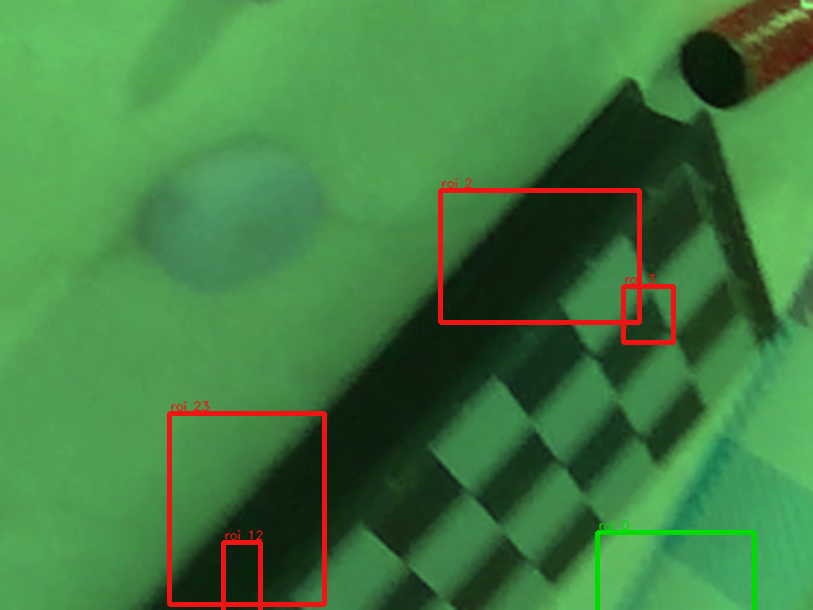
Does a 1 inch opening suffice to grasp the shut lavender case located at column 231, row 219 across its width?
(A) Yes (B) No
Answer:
(B) No
